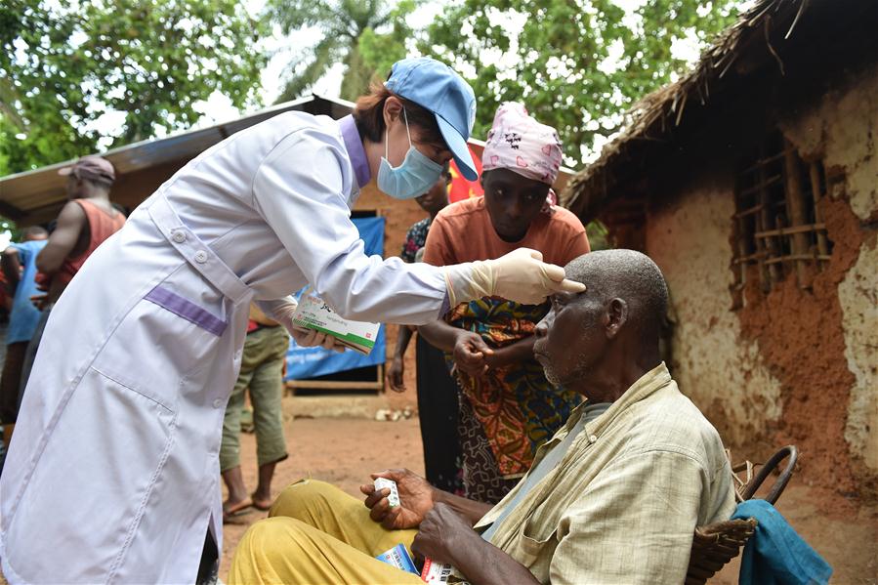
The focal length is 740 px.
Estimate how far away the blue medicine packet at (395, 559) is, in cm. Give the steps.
Endpoints: (376, 556), (420, 575)
True size ~ 13.5 cm
Size in the image = sqrt((420 - 376)**2 + (575 - 556)**2) = 48 px
Distance from the camera = focal length * true size / size in the image = 740 * 13.5 / 48 = 208.1 cm
